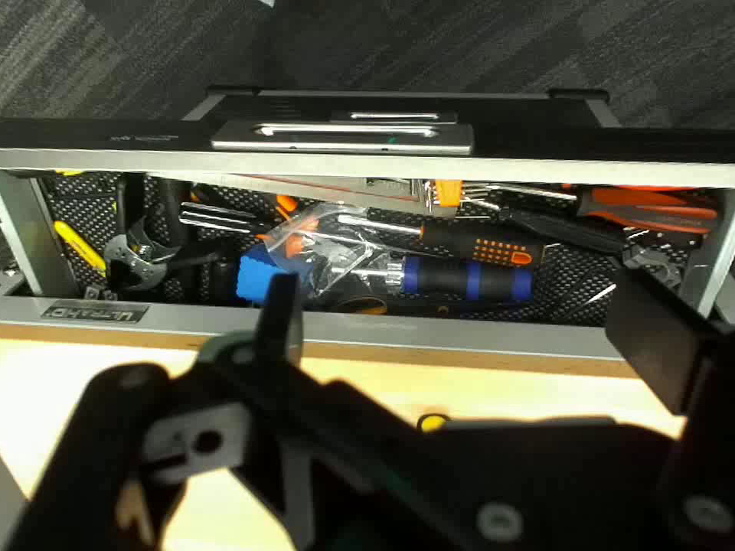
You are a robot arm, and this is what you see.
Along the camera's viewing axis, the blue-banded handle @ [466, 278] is 53.4 cm out.
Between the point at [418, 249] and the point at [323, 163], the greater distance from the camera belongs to the point at [418, 249].
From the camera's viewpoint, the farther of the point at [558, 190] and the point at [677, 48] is the point at [677, 48].
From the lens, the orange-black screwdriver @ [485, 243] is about 52.1 cm away.
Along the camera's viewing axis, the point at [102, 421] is 9.1 cm out.
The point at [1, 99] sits 146.1 cm from the camera.
